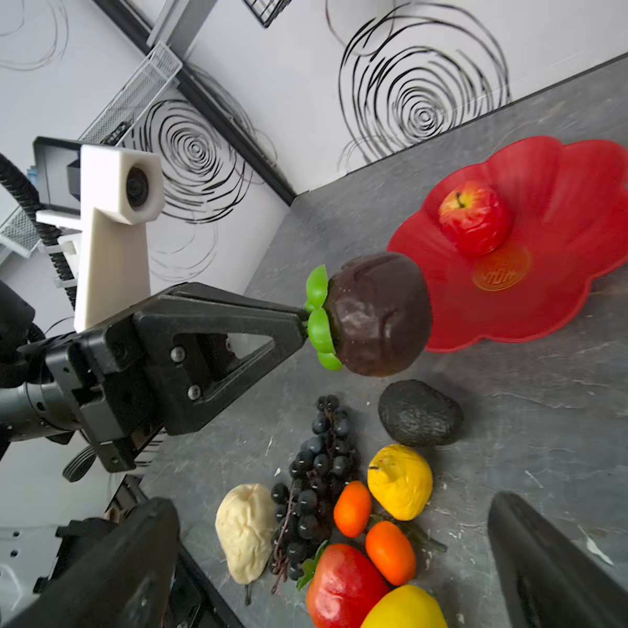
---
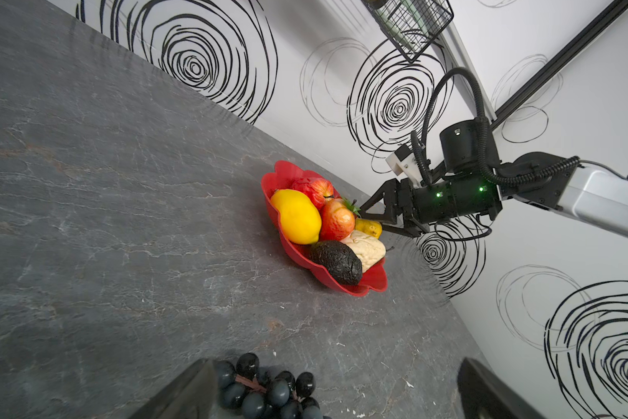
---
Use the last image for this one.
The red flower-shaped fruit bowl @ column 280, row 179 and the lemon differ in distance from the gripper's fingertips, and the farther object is the red flower-shaped fruit bowl.
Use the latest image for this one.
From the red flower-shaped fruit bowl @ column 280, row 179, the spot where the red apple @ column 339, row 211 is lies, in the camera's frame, 9.2 cm right, 4.8 cm down and 2.5 cm back.
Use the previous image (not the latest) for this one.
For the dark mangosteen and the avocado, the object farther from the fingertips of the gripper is the avocado.
